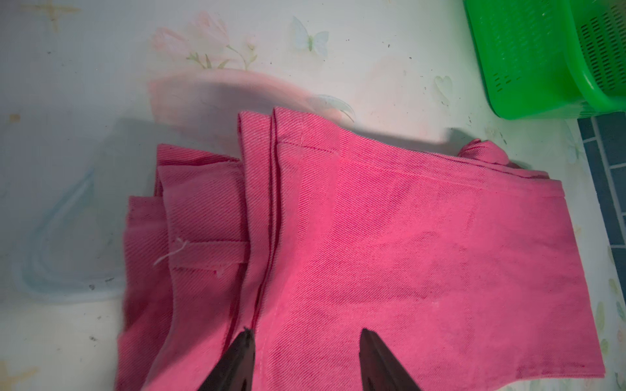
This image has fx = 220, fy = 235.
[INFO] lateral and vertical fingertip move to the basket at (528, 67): 28.1cm to the right, 11.2cm up.
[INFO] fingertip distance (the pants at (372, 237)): 10.8cm.
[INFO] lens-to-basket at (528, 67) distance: 27.7cm.
